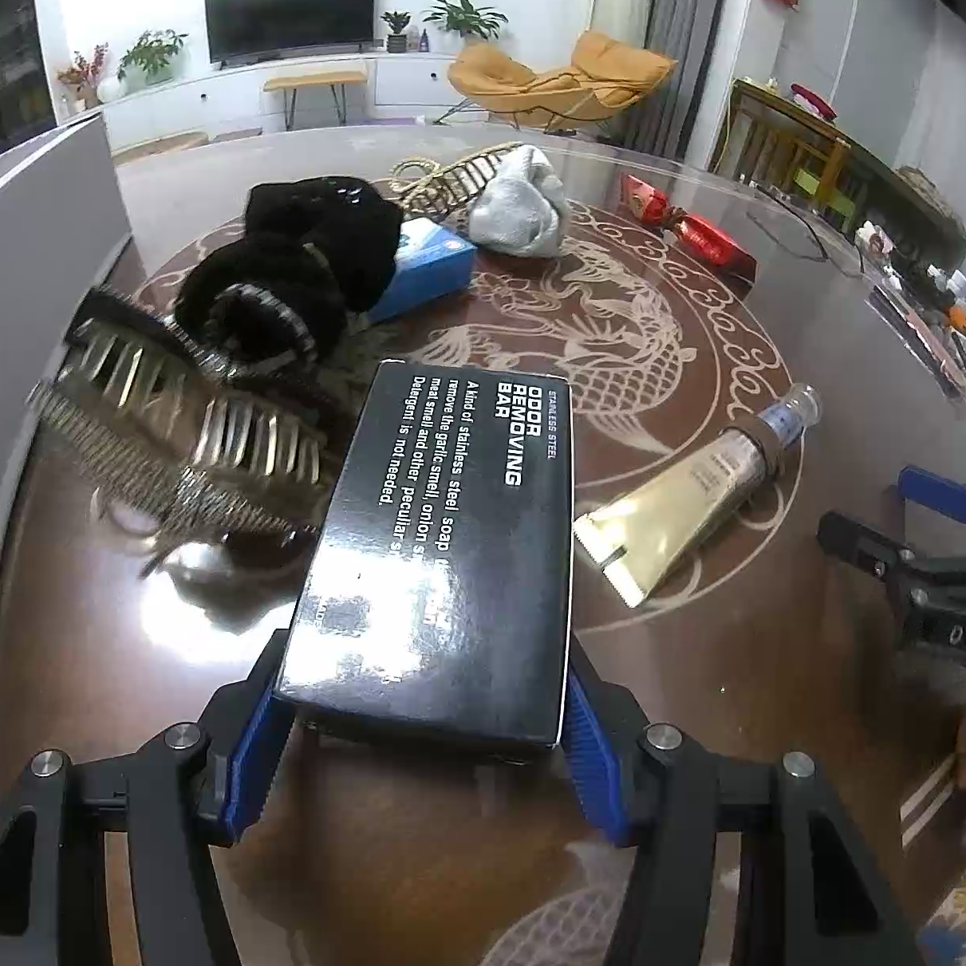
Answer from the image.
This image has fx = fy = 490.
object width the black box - 5.6 centimeters
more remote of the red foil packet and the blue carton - the red foil packet
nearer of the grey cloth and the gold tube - the gold tube
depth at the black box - 10.6 centimeters
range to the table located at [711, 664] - 13.1 centimeters
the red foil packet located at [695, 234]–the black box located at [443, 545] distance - 32.2 centimeters
